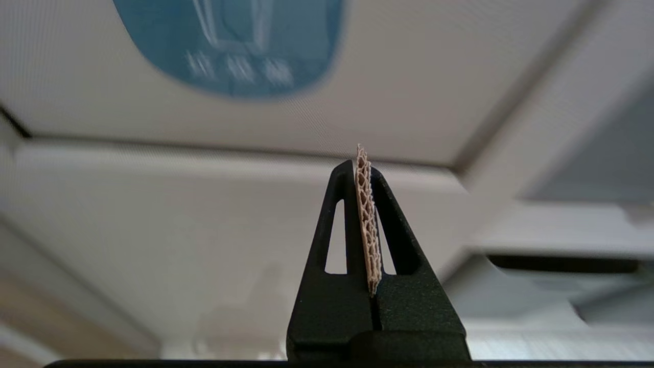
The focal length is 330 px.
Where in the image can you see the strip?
(367,220)

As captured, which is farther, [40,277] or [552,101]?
[40,277]

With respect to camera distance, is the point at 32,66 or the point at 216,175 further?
the point at 216,175

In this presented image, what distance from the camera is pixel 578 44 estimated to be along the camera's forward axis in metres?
0.164

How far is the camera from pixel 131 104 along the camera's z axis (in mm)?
187

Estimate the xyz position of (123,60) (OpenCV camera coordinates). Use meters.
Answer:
(-0.098, -0.062, 0.165)

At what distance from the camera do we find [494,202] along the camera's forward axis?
28.9cm

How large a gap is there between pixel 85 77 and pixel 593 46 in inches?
10.11

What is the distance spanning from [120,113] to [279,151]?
96mm

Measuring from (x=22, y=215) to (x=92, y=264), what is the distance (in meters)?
0.096

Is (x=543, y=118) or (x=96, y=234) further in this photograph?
(x=96, y=234)

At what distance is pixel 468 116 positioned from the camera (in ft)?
0.682

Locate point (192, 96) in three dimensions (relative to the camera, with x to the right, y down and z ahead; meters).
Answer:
(-0.072, -0.050, 0.185)

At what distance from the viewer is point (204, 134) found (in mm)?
211

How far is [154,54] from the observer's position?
163mm

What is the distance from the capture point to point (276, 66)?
17.3 cm

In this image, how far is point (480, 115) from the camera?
0.207 meters

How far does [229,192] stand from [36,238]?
0.573ft
